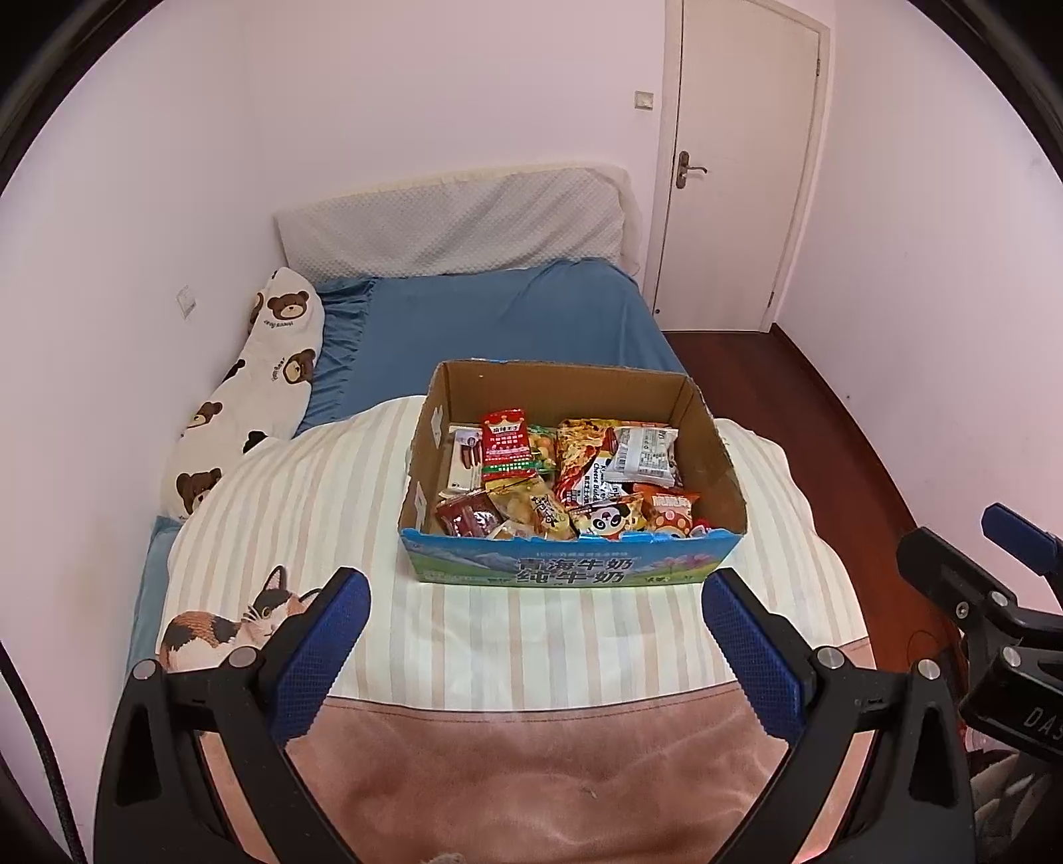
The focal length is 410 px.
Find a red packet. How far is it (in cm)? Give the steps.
Location: (507, 444)
Endpoints: (482, 448), (530, 441)
Size in pixels = √((530 - 482)² + (448 - 441)²) = 49 px
Physical size ≈ 5.8 cm
Distance = focal length · physical size / size in pixels = 410 · 5.8 / 49 = 48.5 cm
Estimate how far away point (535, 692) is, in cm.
36.4
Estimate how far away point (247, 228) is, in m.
1.128
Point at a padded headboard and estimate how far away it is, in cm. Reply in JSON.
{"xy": [452, 223], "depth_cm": 148.8}
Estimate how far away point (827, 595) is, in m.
0.411
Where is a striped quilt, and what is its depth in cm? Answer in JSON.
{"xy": [313, 506], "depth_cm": 46.4}
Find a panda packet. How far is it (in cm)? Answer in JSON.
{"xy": [610, 517], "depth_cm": 43.3}
